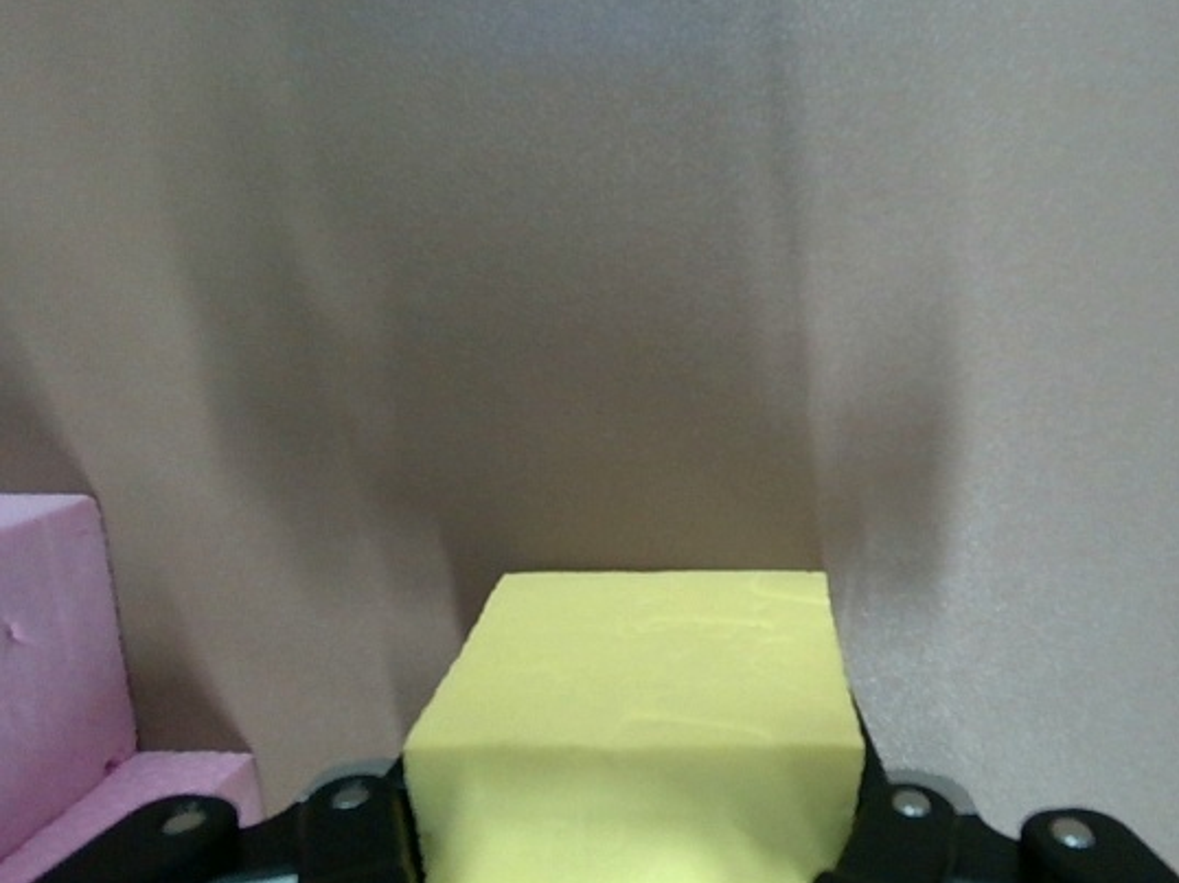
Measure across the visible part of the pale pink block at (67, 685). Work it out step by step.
True size ≈ 6.2 cm
Edges: (67, 496), (67, 809)
Size in pixels = 809 - 496 = 313 px
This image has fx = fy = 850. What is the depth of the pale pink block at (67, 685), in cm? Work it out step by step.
Depth = focal length × true size / size in pixels = 850 × 6.2 / 313 = 16.8 cm
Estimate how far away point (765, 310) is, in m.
0.16
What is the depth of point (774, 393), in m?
0.16
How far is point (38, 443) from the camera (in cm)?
17.1
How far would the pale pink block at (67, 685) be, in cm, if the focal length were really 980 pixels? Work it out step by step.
Depth = focal length × true size / size in pixels = 980 × 6.2 / 313 = 19.4 cm
